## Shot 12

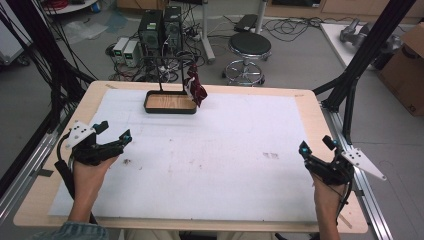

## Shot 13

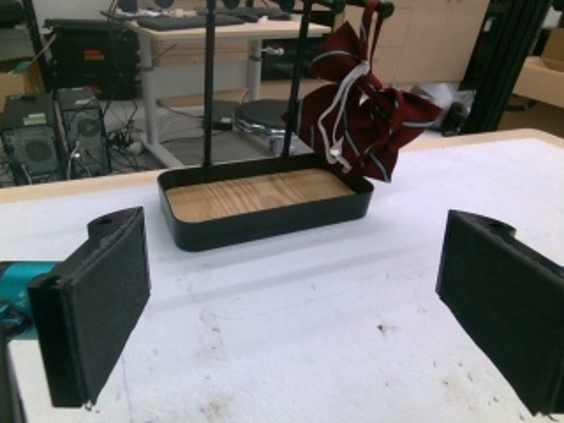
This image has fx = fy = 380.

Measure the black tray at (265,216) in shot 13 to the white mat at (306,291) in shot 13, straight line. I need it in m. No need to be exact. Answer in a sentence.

It comes to 0.08 meters.

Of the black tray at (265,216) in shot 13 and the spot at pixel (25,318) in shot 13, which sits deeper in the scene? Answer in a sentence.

That would be the black tray at (265,216) in shot 13.

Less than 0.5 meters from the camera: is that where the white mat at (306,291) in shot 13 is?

Yes

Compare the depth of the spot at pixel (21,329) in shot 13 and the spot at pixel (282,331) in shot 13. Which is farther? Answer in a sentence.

I think the spot at pixel (282,331) in shot 13.

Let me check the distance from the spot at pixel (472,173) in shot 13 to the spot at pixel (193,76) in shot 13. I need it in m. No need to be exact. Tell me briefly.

Straight line: 1.69 meters.

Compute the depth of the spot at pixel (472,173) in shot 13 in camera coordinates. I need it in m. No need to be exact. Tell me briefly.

0.51 meters, roughly.

